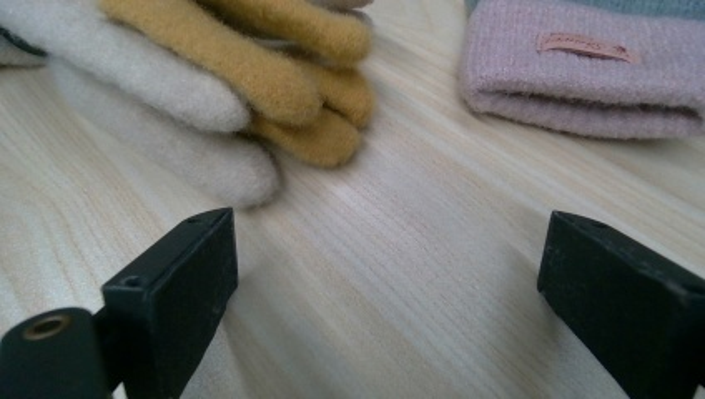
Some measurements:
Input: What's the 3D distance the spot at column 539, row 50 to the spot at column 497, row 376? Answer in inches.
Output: 4.0
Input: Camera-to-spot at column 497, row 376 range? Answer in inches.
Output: 3.6
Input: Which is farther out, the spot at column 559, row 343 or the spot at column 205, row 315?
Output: spot at column 559, row 343
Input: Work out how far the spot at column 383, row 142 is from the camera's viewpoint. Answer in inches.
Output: 4.9
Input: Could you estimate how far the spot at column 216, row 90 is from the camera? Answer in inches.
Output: 3.5
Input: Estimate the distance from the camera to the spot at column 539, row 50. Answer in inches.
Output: 4.6
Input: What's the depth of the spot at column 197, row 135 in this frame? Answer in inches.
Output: 4.3
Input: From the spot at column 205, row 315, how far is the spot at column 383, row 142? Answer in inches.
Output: 3.1
